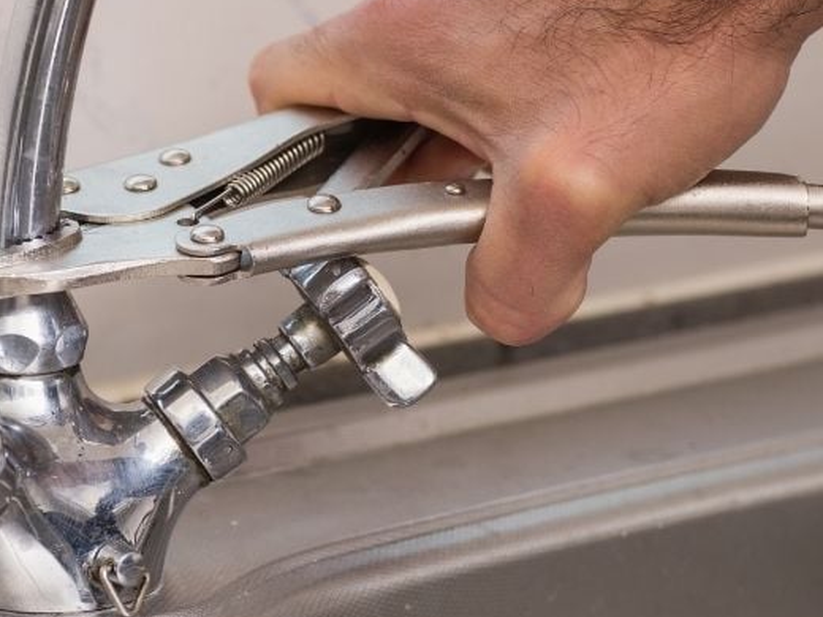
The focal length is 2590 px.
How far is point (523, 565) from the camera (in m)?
0.675
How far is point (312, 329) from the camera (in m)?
0.612
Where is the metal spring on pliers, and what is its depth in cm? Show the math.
Position in the image: (265, 174)
Endpoints: (193, 217), (325, 140)
Size in the image = sqrt((325 - 193)^2 + (217 - 140)^2) = 153 px
True size ≈ 3.7 cm
Depth = focal length * true size / size in the image = 2590 * 3.7 / 153 = 62.6 cm
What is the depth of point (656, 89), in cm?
61.5
